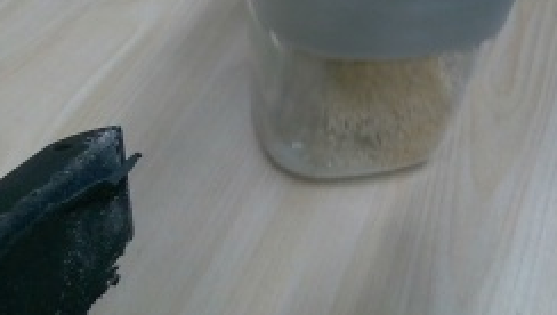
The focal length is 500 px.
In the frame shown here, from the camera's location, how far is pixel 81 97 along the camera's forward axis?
0.664ft

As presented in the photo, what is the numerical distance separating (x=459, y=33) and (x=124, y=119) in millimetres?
131

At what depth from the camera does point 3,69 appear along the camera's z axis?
0.688ft

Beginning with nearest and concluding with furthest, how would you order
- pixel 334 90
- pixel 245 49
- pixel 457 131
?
pixel 334 90 < pixel 457 131 < pixel 245 49

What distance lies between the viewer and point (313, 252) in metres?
0.17

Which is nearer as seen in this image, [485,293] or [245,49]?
[485,293]

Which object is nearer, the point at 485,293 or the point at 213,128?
the point at 485,293

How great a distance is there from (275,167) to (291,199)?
0.01 meters

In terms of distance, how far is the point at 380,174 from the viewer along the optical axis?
183 mm

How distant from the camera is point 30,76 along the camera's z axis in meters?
0.21

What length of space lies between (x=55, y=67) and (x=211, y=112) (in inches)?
2.72

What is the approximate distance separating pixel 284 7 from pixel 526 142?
0.13 meters

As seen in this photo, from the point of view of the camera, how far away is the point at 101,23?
22.4 centimetres

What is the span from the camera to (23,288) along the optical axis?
0.07m

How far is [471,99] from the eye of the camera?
20.2cm

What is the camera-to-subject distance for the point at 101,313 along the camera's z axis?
0.16 metres

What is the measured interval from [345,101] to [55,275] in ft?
0.32

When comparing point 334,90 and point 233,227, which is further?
point 233,227

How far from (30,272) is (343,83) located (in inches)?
3.79

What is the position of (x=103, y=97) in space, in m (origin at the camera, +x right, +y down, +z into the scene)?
(-0.069, -0.024, 0.203)

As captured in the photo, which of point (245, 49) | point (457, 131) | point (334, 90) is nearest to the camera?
point (334, 90)

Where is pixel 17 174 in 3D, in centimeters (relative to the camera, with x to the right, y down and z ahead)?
(-3.7, 0.2, 7.5)

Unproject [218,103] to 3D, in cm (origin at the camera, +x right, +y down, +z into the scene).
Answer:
(-2.4, -2.2, 20.1)
